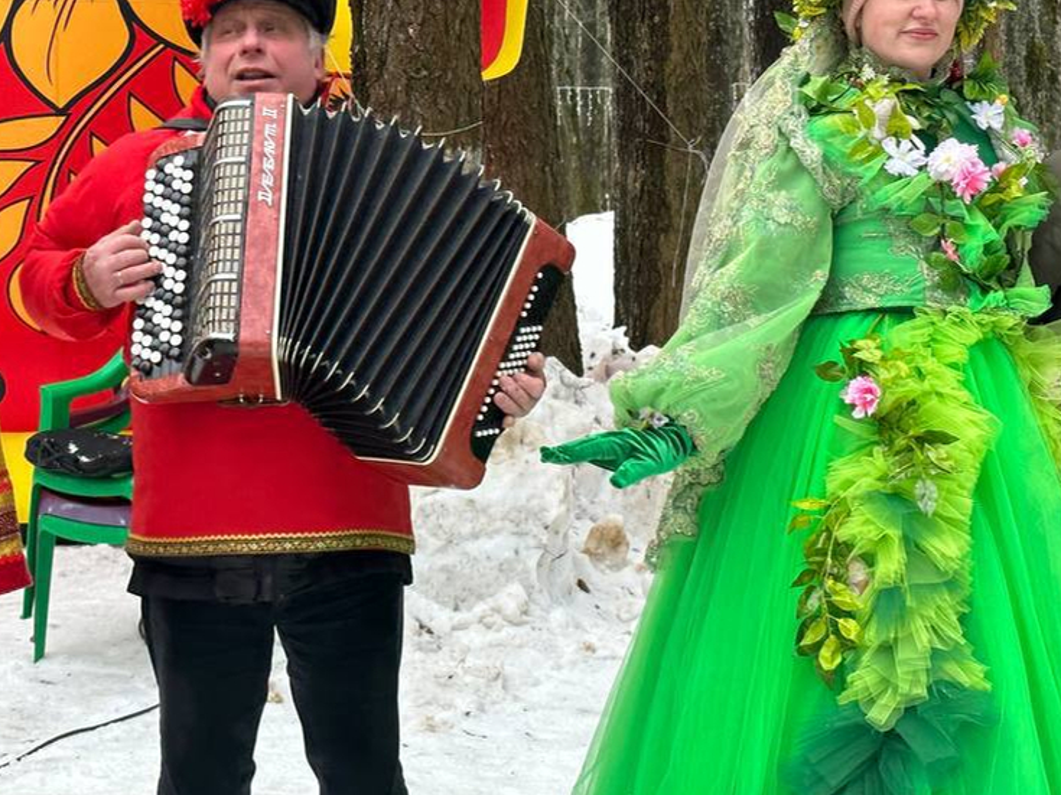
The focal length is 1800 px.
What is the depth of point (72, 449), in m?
6.20
